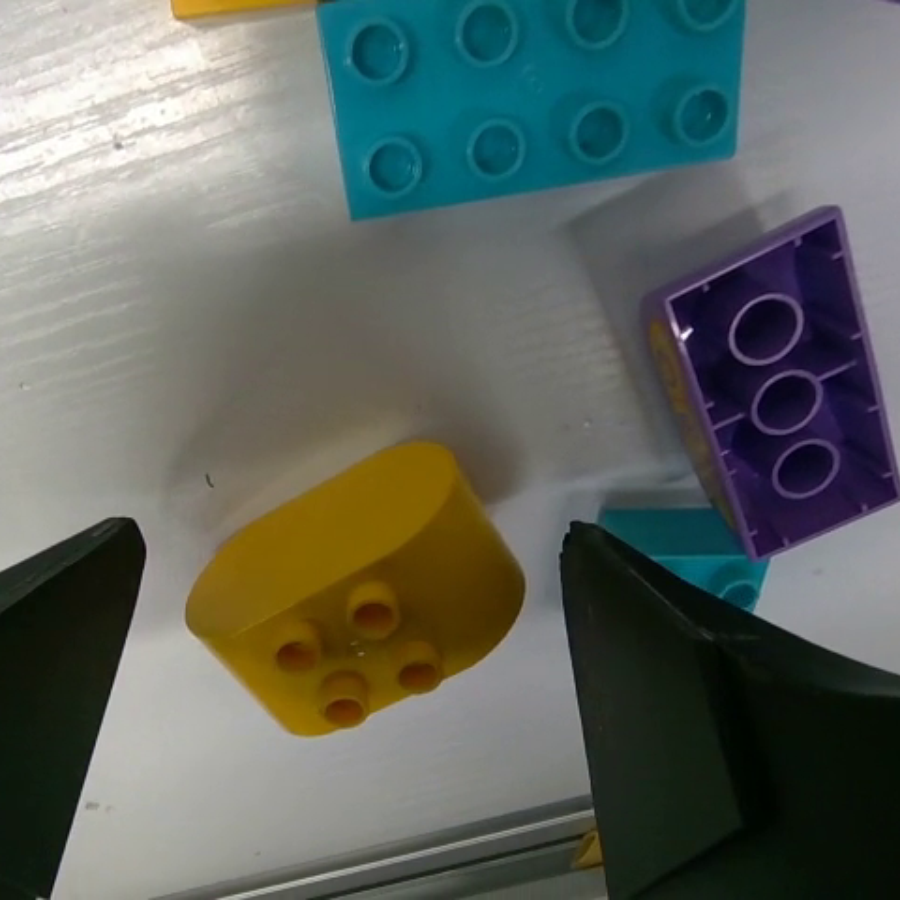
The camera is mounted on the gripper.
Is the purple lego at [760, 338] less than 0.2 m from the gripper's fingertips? Yes
